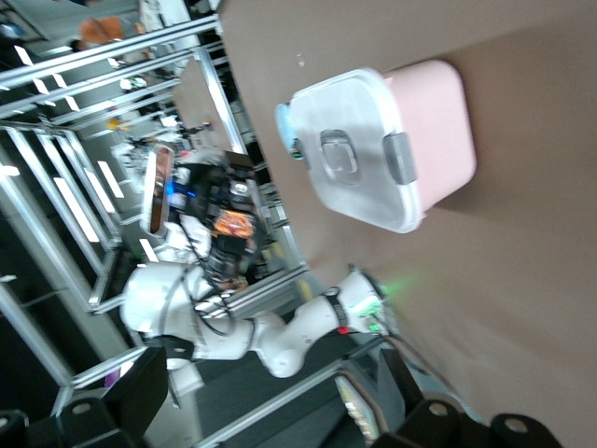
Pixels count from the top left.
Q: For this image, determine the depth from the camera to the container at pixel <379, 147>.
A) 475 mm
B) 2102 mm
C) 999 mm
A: A)
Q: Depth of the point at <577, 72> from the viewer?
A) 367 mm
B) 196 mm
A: A)
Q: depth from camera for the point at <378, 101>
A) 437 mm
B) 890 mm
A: A)
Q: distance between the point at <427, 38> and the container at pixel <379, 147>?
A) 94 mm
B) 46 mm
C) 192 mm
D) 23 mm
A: C)
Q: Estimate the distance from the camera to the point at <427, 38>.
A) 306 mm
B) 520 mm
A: B)
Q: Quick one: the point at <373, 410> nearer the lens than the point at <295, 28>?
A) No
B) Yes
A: A)
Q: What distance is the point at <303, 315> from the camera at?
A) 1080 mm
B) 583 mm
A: A)
